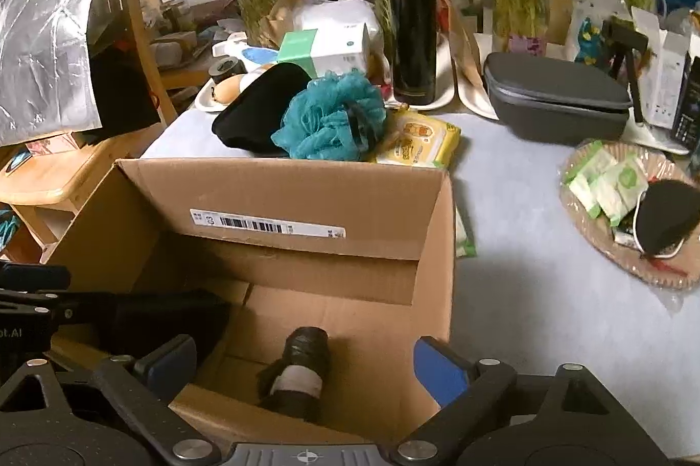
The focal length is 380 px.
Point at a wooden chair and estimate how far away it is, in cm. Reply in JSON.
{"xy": [51, 170], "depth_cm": 67.5}
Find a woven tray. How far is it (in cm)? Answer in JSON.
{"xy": [603, 244], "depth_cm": 32.2}
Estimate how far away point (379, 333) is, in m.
0.320
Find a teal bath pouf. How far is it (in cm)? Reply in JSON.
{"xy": [332, 116], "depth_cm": 37.3}
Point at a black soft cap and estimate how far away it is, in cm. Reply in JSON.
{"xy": [261, 108], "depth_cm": 42.6}
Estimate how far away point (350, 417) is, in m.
0.284
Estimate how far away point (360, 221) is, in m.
0.259
